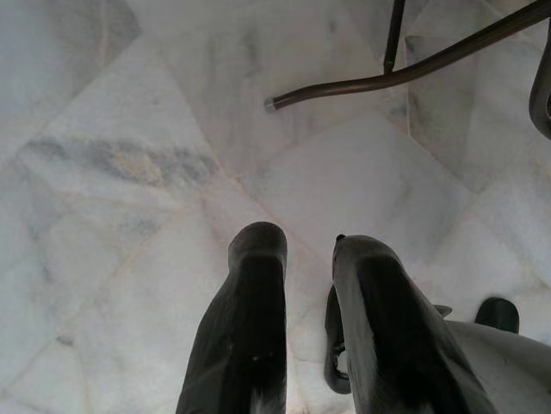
What's the camera's distance to the surface at (181, 159) in centimeters? Return JSON.
=> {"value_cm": 66}
Straight-line distance, the surface at (43, 235) to the surface at (478, 312) in centimeters? Return JSON.
=> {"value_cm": 80}
Where along the depth axis is the surface at (444, 163), counting from the camera in centimeters? Return JSON.
=> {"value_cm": 64}
What's the distance from my viewpoint to the surface at (281, 236) in centimeters? Return JSON.
=> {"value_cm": 10}
